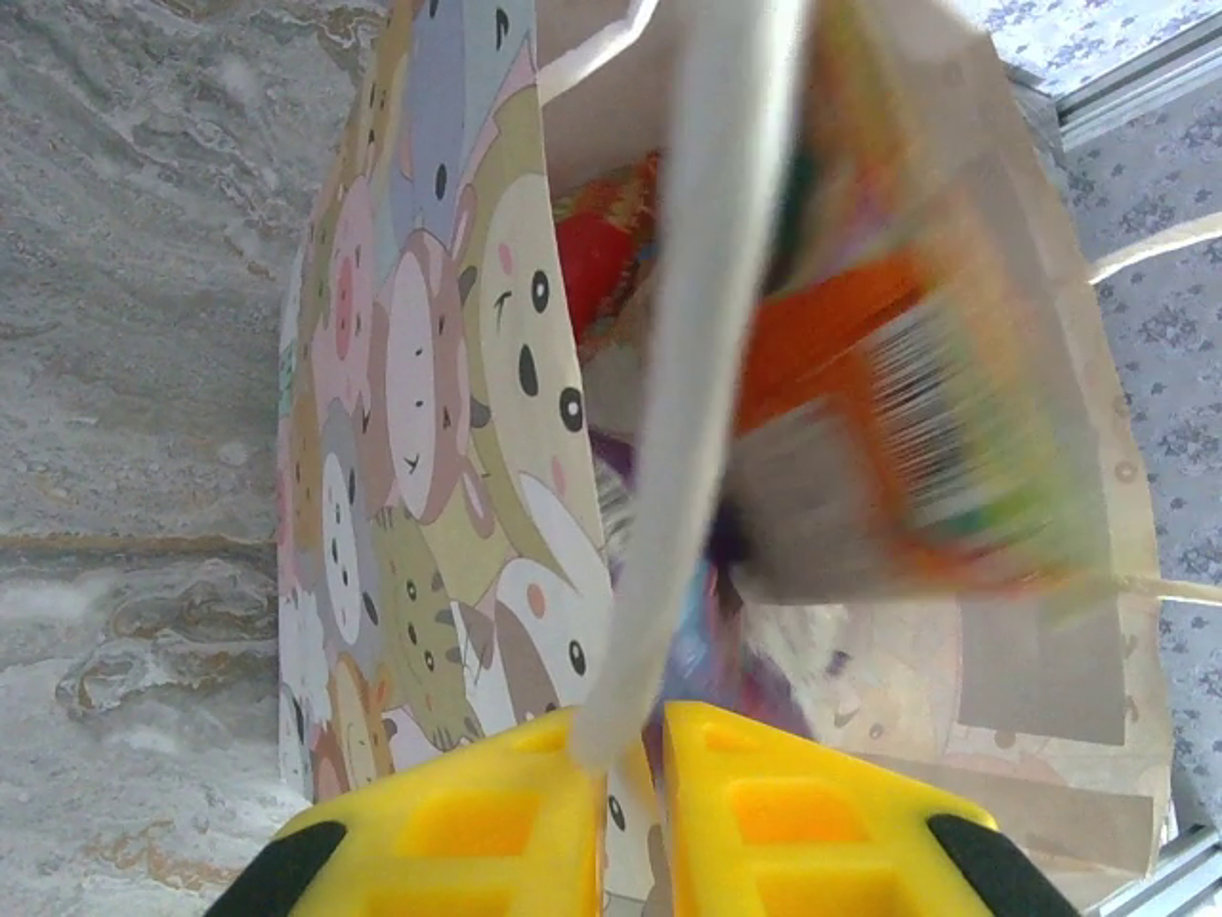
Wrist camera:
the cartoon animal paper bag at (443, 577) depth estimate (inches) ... 5.7
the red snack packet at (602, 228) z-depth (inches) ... 9.2
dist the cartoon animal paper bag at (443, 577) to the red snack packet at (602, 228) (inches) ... 5.2
